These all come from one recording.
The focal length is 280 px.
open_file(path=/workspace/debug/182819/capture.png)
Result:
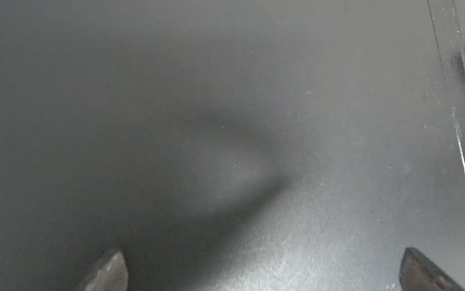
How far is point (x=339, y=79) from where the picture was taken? It's about 0.123 metres away.
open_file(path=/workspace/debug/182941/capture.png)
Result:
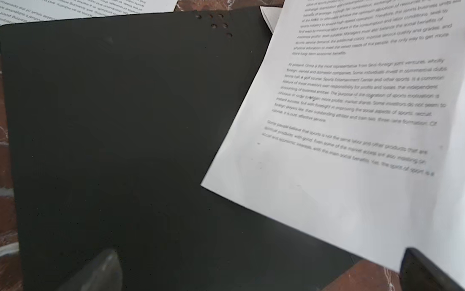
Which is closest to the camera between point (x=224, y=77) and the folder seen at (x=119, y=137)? The folder seen at (x=119, y=137) sits closer.
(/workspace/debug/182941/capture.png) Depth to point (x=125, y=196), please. About 0.243 metres.
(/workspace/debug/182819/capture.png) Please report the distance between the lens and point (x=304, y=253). That's 0.124 metres.
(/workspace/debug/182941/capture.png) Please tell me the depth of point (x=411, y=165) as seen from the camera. I'd estimate 0.186 metres.
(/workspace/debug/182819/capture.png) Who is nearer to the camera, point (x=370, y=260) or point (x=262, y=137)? Point (x=262, y=137) is closest.
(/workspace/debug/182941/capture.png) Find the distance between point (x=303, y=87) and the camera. That's 0.260 metres.
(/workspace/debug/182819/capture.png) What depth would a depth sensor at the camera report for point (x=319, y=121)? 0.121 metres or so.
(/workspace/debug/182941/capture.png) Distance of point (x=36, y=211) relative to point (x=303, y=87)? It comes to 0.228 metres.
